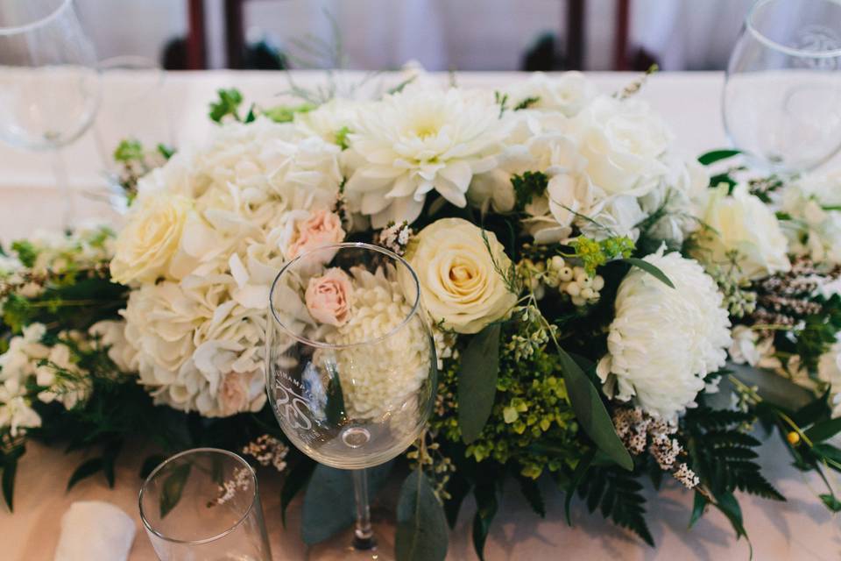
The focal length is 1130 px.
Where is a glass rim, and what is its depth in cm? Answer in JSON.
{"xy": [342, 247], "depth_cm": 55.2}
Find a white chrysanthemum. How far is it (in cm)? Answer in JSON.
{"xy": [665, 336], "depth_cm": 56.8}
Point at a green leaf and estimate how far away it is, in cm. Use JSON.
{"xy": [592, 412], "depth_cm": 56.5}
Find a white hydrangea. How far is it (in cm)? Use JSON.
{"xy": [222, 261], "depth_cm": 60.9}
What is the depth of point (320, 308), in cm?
54.3
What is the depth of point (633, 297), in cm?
57.9
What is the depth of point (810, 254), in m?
0.680
